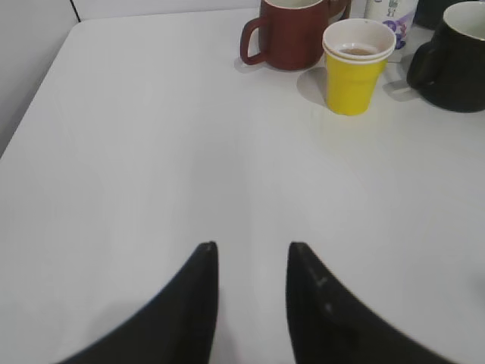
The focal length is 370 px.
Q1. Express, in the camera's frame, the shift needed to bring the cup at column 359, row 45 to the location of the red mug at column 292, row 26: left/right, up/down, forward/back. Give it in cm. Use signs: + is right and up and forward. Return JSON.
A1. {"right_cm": -6.9, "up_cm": 3.4, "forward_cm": 3.3}

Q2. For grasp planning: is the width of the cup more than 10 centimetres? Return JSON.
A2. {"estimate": false}

